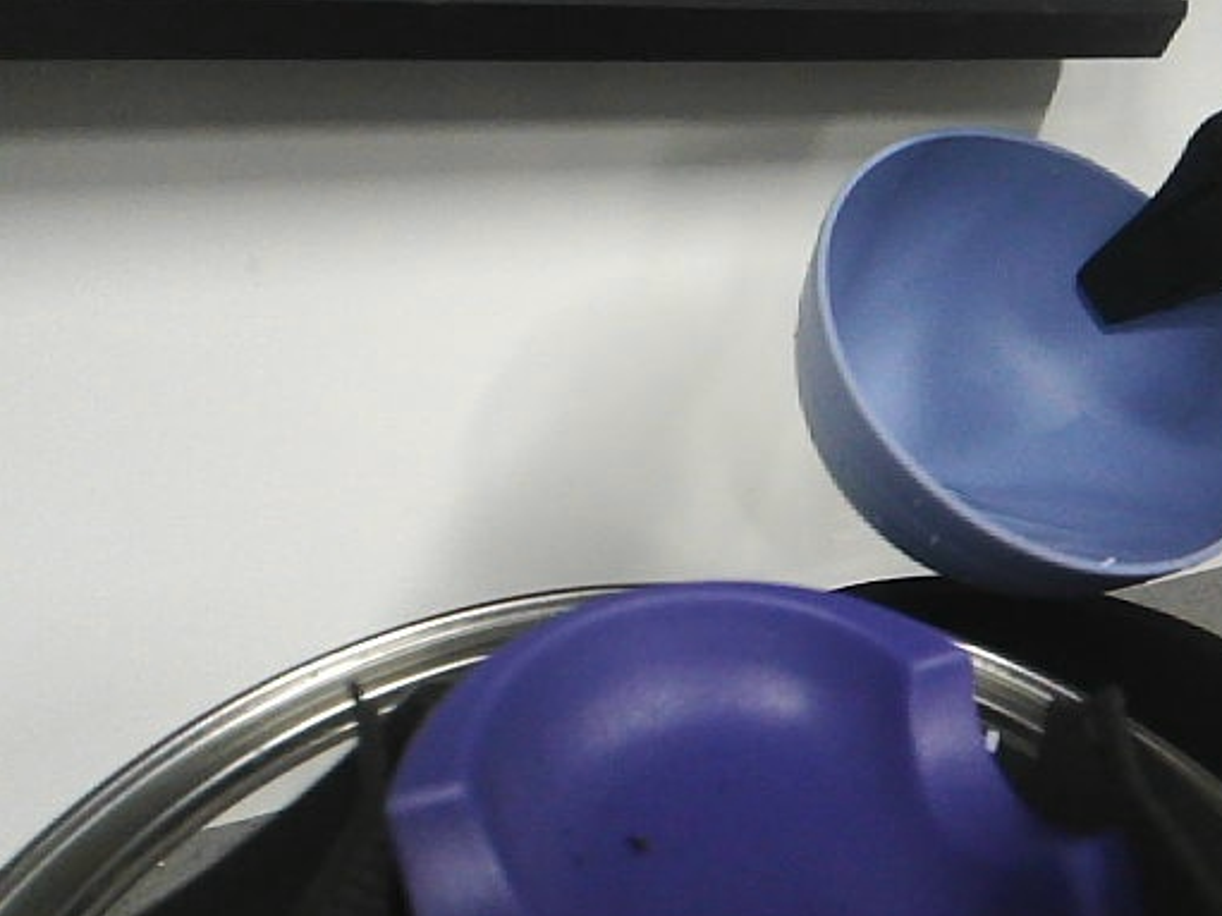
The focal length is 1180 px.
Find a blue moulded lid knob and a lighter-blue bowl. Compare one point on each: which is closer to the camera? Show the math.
Blue moulded lid knob: at (709, 823), depth: about 9.7 cm
Lighter-blue bowl: at (1039, 450), depth: about 37.5 cm
Compare the depths: 9.7 < 37.5
Answer: blue moulded lid knob
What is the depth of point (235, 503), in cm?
46.0
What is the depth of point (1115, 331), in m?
0.380
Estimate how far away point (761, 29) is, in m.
0.434
